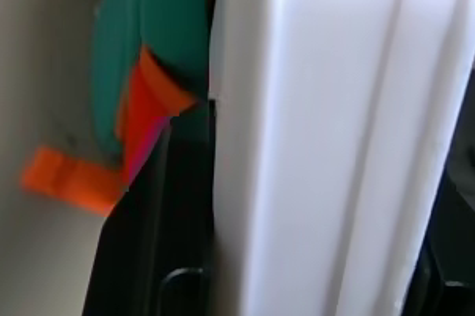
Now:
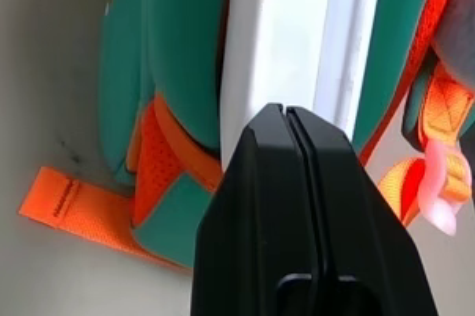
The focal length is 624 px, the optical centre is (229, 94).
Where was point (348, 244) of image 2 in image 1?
on the gripper
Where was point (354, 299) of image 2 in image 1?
on the gripper
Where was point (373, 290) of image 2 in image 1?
on the gripper
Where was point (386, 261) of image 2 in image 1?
on the gripper
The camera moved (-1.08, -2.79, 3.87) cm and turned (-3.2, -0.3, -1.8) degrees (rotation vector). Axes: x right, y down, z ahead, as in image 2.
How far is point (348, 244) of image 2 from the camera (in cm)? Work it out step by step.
Same point in image 1: it moves with the camera, so can't triangulate
Depth ~ 8.7 cm
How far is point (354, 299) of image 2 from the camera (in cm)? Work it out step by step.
Same point in image 1: it moves with the camera, so can't triangulate
Depth ~ 8.3 cm
